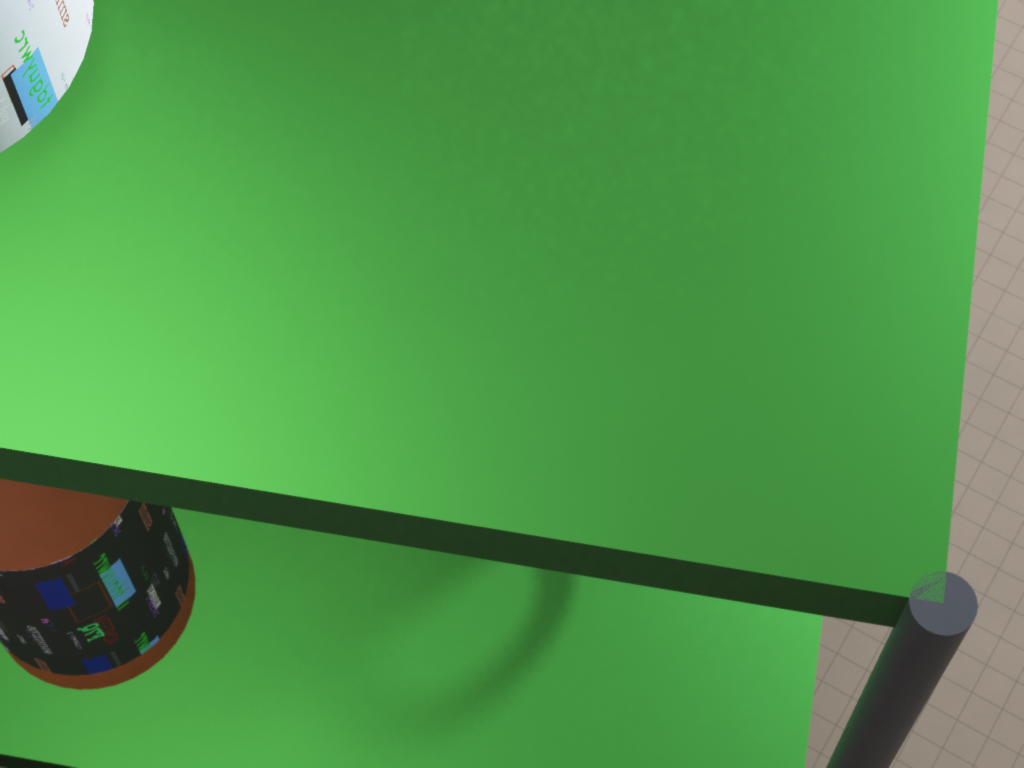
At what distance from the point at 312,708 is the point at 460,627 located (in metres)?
0.055

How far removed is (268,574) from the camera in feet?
2.231

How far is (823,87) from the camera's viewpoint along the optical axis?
1.483 ft

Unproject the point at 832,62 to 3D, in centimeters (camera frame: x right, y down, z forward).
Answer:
(7.2, -7.2, 45.5)

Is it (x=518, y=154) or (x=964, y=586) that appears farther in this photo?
(x=518, y=154)

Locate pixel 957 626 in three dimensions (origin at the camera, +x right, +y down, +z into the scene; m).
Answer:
(0.087, 0.047, 0.395)

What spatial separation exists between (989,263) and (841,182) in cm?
32.9

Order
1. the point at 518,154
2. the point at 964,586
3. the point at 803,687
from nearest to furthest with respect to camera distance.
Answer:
1. the point at 964,586
2. the point at 518,154
3. the point at 803,687

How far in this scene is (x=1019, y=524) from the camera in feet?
2.314

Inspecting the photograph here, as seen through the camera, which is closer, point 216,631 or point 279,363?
point 279,363

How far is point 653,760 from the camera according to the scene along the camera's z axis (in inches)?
25.61

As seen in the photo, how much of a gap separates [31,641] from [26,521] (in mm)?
87

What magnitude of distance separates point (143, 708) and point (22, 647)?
4.9cm

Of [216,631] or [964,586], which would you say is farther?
[216,631]

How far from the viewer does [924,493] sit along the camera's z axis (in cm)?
40.8

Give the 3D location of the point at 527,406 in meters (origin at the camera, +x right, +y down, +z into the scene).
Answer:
(0.003, 0.005, 0.417)

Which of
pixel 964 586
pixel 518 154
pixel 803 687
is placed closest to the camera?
pixel 964 586

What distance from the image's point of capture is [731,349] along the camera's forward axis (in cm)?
42.3

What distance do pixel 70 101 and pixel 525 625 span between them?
282 mm

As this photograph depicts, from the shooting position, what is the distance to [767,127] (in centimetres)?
44.7

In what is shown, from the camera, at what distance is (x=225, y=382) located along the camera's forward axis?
420 mm

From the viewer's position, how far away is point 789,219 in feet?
1.433

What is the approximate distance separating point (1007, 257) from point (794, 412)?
364mm
